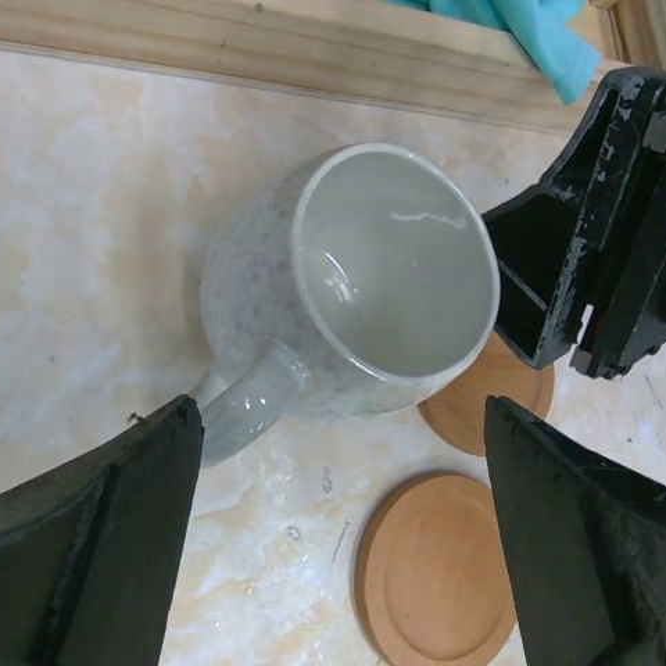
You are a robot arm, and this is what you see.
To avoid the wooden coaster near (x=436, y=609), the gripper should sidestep left.
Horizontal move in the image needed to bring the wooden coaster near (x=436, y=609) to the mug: left.
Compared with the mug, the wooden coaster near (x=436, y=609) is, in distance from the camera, farther.
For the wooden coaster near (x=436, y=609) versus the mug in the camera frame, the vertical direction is down.
